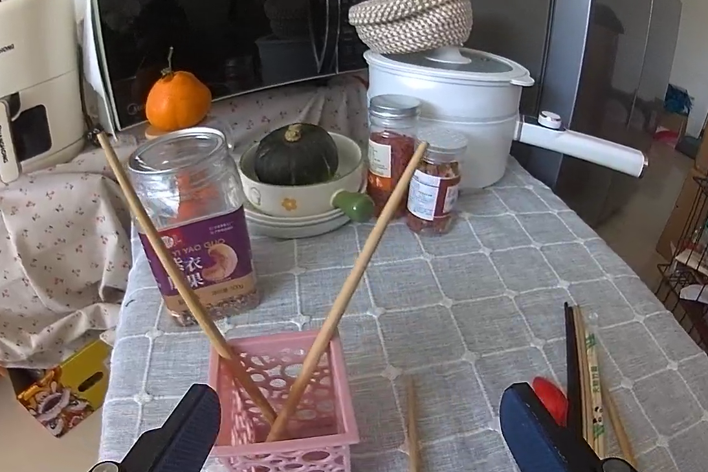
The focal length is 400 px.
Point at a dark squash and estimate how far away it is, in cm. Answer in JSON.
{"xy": [296, 154], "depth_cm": 42.3}
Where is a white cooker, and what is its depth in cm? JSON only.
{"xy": [469, 90], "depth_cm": 43.4}
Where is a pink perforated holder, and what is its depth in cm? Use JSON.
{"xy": [307, 467], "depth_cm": 20.1}
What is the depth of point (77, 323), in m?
0.535
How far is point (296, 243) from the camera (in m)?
0.454
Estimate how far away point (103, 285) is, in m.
0.547
